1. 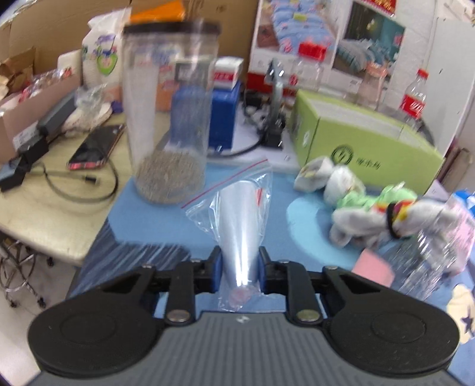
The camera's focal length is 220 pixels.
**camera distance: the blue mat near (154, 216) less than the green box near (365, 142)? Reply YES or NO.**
YES

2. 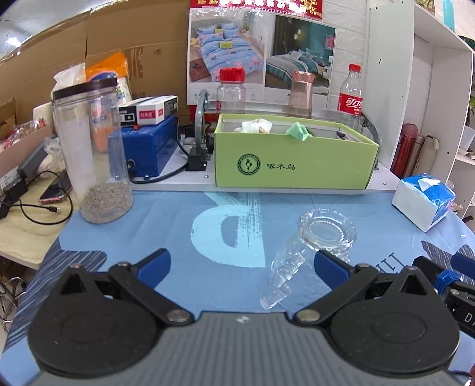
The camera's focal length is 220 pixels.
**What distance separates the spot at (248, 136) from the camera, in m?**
0.309 meters

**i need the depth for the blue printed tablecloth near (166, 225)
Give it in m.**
0.287 meters

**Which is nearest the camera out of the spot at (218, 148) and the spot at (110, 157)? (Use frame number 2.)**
the spot at (110, 157)

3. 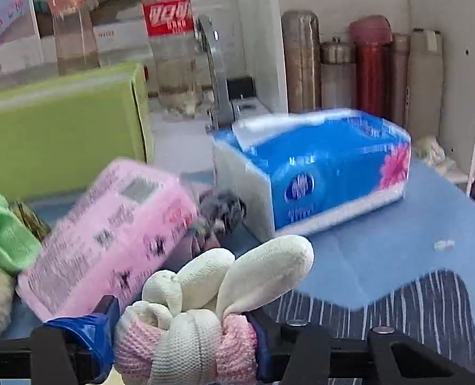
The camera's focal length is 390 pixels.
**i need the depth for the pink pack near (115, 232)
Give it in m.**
0.201 meters

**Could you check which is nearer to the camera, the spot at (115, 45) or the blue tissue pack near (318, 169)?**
the blue tissue pack near (318, 169)

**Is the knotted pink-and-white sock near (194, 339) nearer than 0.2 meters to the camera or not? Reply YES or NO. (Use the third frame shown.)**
YES

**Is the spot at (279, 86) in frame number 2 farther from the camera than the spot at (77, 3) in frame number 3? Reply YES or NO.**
YES

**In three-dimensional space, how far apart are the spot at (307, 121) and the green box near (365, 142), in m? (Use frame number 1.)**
0.090 meters

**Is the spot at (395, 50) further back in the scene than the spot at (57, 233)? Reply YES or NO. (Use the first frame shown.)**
YES

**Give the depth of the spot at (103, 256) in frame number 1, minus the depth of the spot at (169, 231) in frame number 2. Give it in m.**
-0.097 meters

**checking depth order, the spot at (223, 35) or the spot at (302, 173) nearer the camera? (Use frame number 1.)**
the spot at (302, 173)

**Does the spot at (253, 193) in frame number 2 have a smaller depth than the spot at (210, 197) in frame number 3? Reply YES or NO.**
NO

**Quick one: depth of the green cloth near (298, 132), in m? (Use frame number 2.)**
0.290 meters

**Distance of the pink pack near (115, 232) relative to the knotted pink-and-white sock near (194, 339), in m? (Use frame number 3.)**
0.115 meters

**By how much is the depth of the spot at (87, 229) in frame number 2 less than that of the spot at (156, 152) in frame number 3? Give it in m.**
0.156 meters

